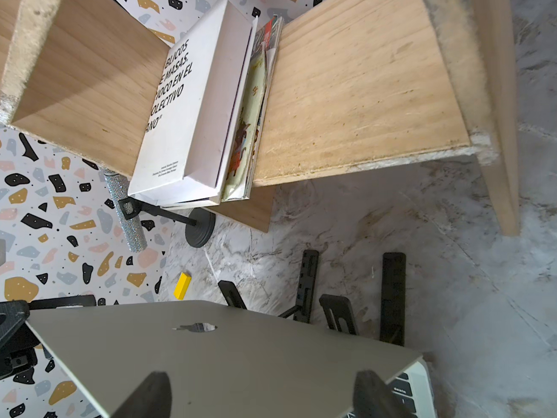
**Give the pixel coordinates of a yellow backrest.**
I don't see any yellow backrest in this image.

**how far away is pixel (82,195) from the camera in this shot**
about 72.6 cm

